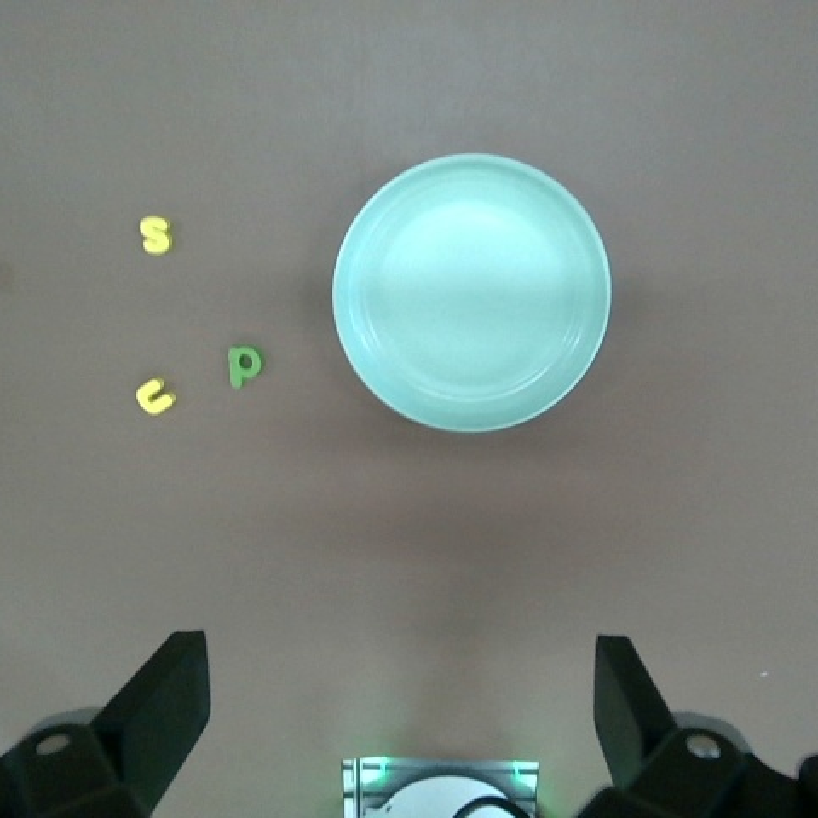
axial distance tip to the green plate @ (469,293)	0.342 meters.
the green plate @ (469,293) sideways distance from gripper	Right: 0.027 meters.
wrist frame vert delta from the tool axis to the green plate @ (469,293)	Up: 0.108 meters.
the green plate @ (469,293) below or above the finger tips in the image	Above.
